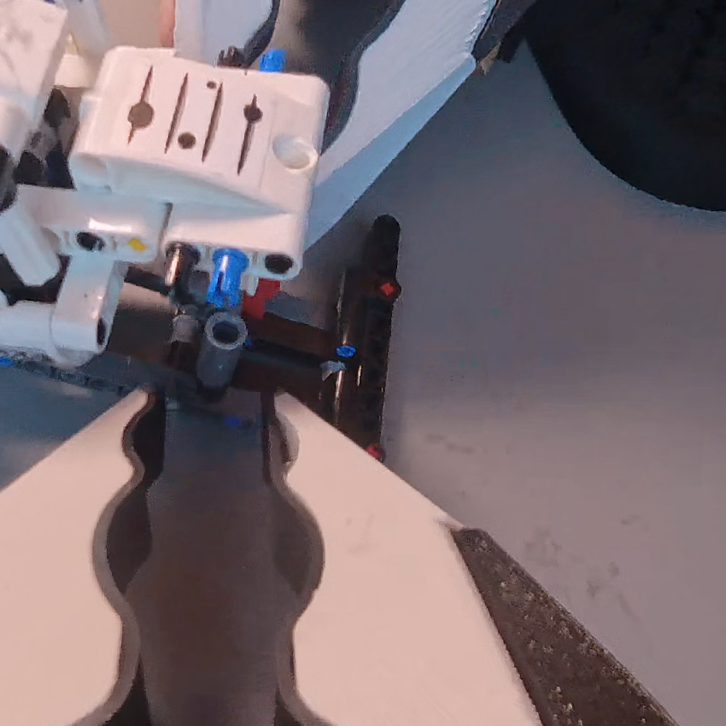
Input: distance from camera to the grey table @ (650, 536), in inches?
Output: 7.7 inches
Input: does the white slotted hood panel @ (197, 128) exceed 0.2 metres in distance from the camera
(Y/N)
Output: N
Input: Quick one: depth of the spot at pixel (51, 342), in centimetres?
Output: 11.4 centimetres
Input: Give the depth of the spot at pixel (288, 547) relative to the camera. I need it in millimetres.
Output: 111 millimetres
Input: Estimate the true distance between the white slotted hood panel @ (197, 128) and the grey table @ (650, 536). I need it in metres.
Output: 0.155 metres
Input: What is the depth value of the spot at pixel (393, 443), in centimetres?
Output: 18.6 centimetres
